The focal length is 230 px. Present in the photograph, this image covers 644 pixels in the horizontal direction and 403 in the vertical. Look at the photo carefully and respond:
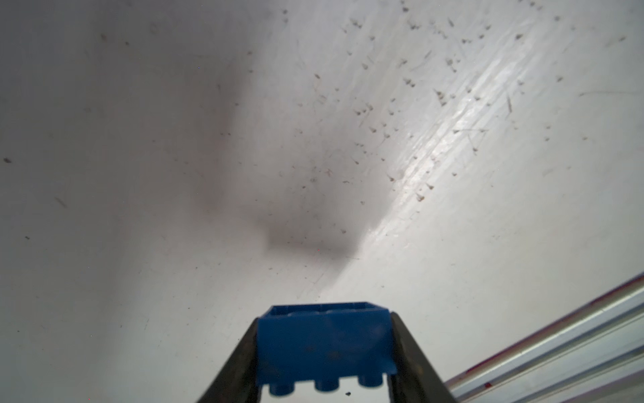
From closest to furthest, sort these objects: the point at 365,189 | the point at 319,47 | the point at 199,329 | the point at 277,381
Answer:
the point at 277,381 < the point at 319,47 < the point at 365,189 < the point at 199,329

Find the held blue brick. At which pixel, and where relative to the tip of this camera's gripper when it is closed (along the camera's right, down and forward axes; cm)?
(323, 349), offset (0.1, -0.7, -2.6)

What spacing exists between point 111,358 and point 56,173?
18.5 cm

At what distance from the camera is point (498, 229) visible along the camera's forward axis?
4.39 inches

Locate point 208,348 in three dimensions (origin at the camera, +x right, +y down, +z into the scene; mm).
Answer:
(-93, 118, 188)

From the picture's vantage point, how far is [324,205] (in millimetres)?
119

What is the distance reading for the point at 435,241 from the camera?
0.119 m

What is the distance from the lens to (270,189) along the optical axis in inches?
4.70

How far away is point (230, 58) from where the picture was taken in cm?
9.6

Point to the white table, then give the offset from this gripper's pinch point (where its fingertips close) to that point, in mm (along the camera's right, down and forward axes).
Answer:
[139, 174], offset (-101, -62, 31)

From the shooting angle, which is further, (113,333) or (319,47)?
(113,333)

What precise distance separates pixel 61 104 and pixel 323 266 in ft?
0.518

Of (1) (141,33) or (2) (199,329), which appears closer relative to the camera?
(1) (141,33)

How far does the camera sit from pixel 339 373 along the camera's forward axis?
6.8 centimetres

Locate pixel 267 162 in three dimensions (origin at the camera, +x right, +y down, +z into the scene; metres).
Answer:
(-0.026, -0.016, 0.113)

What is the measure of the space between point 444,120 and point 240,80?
0.089 meters

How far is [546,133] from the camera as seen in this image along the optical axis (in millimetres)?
92

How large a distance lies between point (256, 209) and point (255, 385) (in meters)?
0.078

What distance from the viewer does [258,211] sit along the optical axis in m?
0.126
